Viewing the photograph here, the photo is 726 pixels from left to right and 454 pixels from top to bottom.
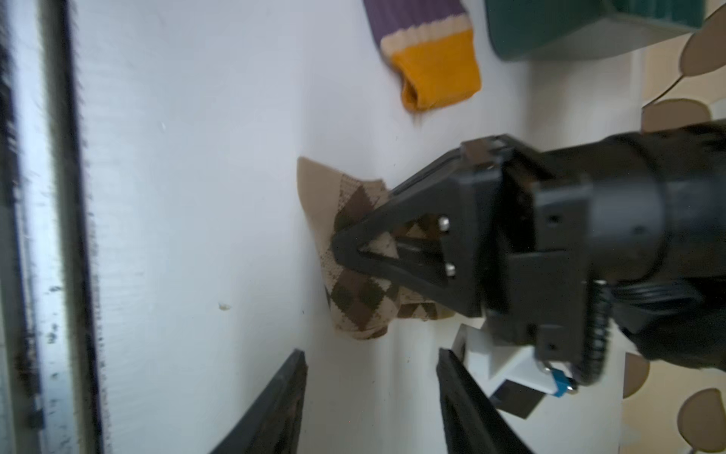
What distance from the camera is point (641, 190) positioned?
87mm

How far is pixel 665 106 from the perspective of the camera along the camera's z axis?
17.76 inches

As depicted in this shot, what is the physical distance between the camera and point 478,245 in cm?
10.1

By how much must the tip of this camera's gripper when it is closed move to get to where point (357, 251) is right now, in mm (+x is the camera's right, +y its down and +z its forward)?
(-6, -35, 39)

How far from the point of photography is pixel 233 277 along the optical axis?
13.8 centimetres

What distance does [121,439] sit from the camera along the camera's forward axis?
119 mm

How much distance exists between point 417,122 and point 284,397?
0.181 m

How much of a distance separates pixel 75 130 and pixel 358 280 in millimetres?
139

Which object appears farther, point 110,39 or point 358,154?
point 358,154

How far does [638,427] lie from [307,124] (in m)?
0.784

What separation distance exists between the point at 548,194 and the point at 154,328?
0.563 feet

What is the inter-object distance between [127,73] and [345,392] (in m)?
0.206

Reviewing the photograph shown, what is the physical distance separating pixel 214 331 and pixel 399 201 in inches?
4.61

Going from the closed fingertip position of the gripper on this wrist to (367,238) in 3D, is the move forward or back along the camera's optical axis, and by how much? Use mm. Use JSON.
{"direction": "forward", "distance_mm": 33}

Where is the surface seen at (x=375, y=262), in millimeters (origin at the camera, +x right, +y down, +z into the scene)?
(2, 21, 133)

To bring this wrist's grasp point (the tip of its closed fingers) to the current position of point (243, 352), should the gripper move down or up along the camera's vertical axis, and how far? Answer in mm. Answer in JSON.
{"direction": "down", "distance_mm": 19}

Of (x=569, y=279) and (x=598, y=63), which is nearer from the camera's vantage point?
(x=569, y=279)

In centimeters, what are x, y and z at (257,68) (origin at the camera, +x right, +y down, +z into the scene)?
(-6.2, -7.7, 13.8)

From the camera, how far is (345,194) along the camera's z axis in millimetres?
130

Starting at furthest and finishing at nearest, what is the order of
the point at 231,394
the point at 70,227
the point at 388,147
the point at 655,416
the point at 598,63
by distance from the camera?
the point at 655,416 > the point at 598,63 > the point at 388,147 > the point at 231,394 > the point at 70,227

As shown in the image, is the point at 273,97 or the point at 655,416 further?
the point at 655,416

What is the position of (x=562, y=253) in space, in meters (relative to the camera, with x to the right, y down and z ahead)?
(0.056, 0.009, 0.075)

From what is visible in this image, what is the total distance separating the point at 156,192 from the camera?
0.393 feet

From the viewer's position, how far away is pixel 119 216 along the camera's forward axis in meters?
0.114

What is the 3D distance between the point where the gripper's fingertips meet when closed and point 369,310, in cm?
4.7

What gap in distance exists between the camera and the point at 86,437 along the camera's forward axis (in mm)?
113

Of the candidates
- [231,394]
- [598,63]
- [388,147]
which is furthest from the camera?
[598,63]
